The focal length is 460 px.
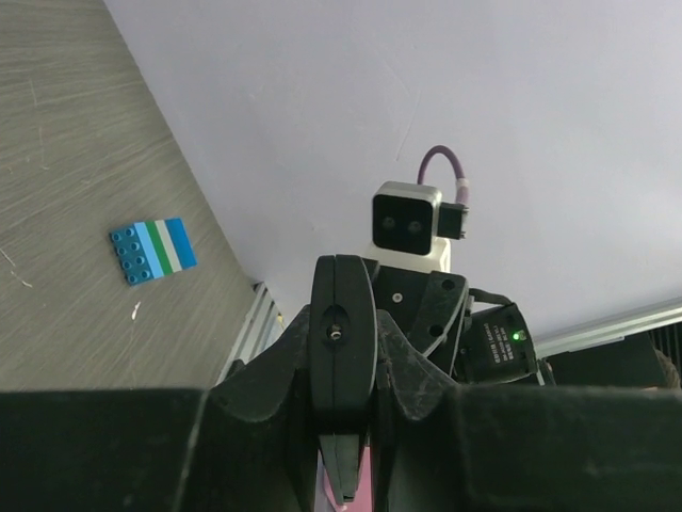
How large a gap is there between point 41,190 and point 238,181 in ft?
1.16

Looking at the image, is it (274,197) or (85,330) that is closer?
(85,330)

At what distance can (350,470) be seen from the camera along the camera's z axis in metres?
0.10

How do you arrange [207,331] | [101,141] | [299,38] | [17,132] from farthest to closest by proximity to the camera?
[299,38]
[207,331]
[101,141]
[17,132]

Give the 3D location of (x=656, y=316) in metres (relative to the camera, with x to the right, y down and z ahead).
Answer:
(0.573, 0.109, 0.814)

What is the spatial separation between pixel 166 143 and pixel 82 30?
0.17 meters

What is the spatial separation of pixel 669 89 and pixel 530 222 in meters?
0.28

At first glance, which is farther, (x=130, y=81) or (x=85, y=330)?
(x=130, y=81)

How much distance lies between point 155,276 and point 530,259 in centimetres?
61.6

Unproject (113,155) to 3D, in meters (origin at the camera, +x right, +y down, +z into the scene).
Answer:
(-0.272, -0.120, 0.553)

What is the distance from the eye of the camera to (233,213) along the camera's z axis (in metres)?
0.79

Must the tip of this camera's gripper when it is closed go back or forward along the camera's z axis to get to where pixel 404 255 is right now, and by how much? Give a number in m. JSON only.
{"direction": "forward", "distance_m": 0.164}

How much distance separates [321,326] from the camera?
91 millimetres

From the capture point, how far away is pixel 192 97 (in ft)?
2.31

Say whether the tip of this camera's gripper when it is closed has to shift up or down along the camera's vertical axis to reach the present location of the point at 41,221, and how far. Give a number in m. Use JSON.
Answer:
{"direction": "up", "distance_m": 0.050}

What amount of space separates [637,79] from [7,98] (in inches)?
31.45

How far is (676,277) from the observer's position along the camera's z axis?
2.649ft

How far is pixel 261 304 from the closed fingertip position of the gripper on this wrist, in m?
0.69

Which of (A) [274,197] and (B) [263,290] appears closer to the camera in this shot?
(A) [274,197]

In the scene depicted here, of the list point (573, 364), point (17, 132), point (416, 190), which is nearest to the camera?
point (416, 190)

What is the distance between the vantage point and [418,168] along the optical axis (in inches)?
29.55

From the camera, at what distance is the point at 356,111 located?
713mm

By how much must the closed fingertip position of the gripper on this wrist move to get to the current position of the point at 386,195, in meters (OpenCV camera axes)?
(0.030, -0.058, 0.151)

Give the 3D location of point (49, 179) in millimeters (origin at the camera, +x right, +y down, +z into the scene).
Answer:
(-281, -73, 446)

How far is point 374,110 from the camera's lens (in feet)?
2.33

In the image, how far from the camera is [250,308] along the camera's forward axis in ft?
2.56

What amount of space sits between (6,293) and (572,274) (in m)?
0.81
